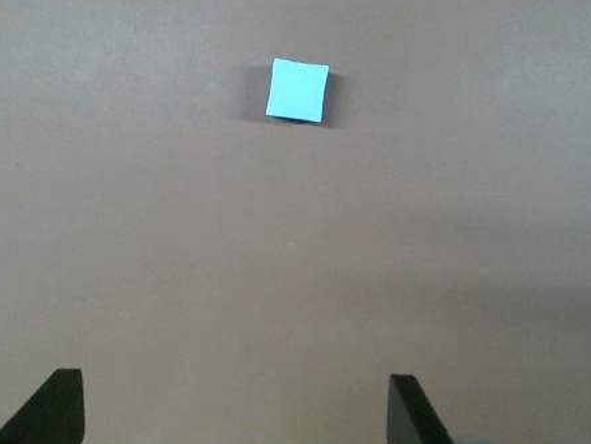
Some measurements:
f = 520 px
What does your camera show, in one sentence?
It shows a light blue block on a plain greyish-brown surface, with my two dark gripper jaws at the bottom edge.
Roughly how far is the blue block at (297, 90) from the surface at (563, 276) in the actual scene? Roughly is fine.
394 mm
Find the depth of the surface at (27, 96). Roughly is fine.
607 mm
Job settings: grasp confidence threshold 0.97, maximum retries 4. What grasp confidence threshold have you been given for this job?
0.97
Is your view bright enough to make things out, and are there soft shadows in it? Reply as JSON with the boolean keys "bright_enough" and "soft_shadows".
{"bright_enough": true, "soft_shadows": true}
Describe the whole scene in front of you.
I'm looking at a plain, greyish-brown surface with a small light blue block on it, near the top of the view. The dark tips of my gripper show at the bottom, one on the left and one on the right. The rest of the surface is mostly empty, with some soft shadows.
